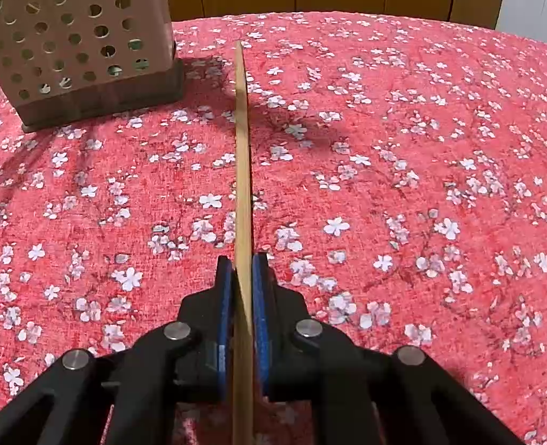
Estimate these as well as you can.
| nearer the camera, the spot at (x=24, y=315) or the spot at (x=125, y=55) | spot at (x=24, y=315) |
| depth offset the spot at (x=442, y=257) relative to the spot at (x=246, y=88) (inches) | -2.5 |
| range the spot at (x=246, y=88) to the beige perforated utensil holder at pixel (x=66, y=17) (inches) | 4.8 |
